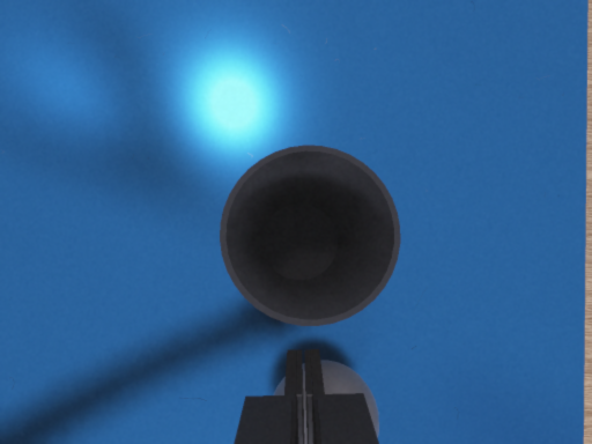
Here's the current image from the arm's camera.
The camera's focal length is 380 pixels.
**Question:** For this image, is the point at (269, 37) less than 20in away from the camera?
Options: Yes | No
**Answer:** Yes

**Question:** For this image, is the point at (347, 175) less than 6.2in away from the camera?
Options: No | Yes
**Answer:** No

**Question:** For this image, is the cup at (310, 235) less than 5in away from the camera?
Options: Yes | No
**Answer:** No

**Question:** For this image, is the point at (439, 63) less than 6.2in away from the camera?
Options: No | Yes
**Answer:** No

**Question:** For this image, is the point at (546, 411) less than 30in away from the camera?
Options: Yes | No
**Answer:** Yes

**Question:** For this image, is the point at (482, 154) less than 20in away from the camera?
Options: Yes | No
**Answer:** Yes

